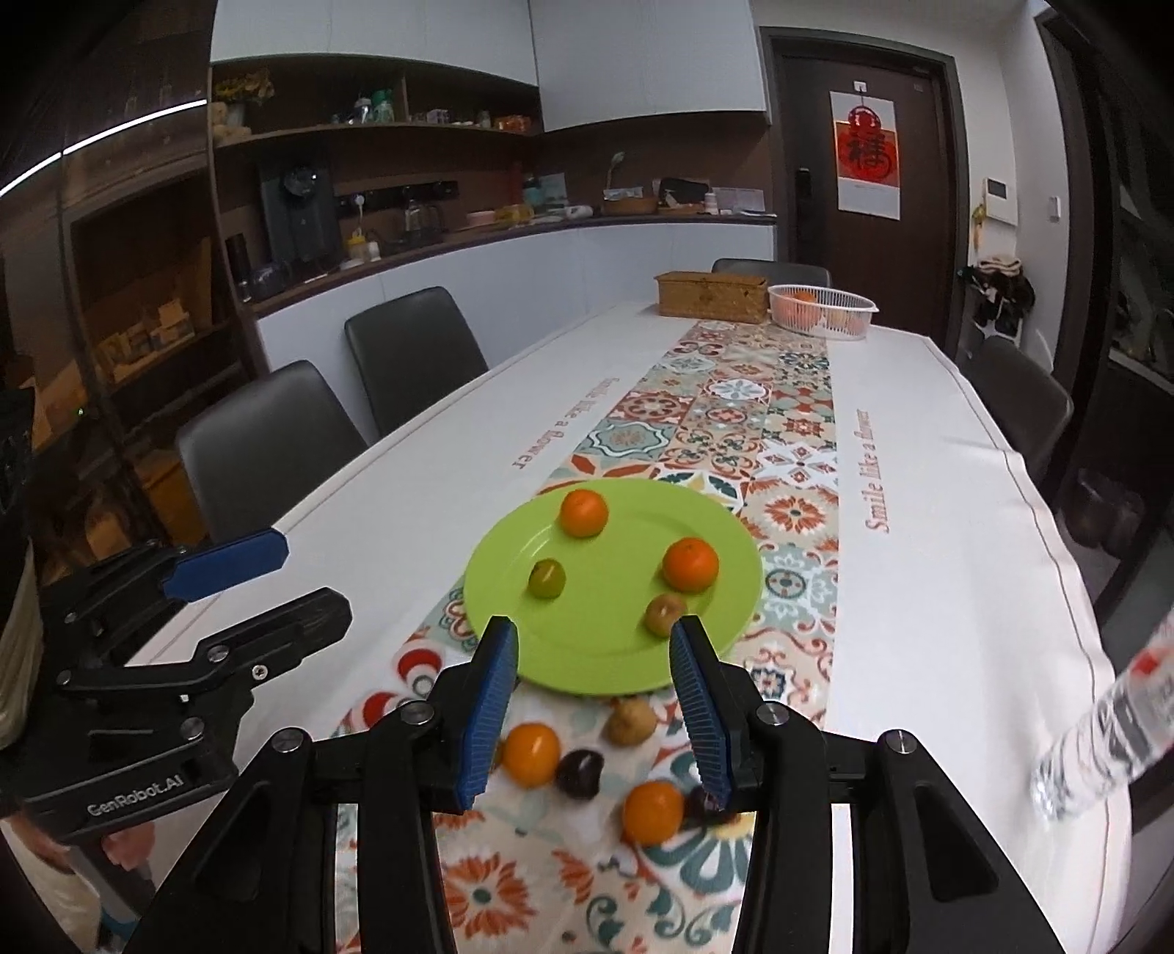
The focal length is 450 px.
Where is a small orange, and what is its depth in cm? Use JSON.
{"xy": [690, 561], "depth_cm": 30.4}
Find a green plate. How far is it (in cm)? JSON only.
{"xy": [585, 641], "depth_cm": 29.2}
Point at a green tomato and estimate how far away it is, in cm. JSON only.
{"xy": [548, 577], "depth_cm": 31.5}
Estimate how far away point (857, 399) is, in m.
0.570
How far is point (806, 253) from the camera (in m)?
1.851
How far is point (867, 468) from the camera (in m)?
0.428
